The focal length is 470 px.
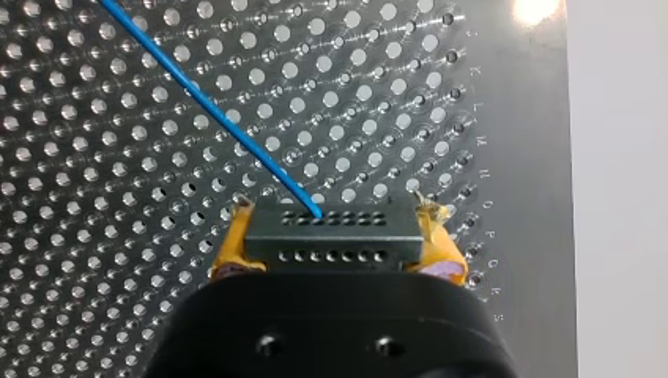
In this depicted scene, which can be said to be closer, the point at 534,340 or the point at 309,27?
the point at 309,27

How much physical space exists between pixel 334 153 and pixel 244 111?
0.198ft

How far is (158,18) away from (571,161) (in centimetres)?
26.3

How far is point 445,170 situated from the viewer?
0.293 m

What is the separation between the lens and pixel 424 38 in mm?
271

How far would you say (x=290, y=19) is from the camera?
271mm

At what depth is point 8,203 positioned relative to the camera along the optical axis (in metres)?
0.317

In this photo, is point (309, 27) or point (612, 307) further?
point (612, 307)

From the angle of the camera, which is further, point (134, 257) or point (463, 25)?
point (134, 257)

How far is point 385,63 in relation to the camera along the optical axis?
0.276 m

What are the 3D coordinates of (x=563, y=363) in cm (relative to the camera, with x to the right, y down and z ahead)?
(16.5, 11.7, 34.7)

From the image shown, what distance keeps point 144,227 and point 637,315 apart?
356 mm

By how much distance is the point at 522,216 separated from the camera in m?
0.314

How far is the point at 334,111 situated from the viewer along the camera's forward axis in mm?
285

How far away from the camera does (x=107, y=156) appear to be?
30.4 cm

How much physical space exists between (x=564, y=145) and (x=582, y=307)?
12.8 centimetres

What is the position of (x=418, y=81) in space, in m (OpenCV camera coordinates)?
(0.048, -0.071, 0.277)

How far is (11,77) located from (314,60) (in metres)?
0.185

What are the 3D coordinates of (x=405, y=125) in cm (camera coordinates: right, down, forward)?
(4.2, -4.6, 28.4)

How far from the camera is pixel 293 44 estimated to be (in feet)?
0.903

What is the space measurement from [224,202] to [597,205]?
0.251m
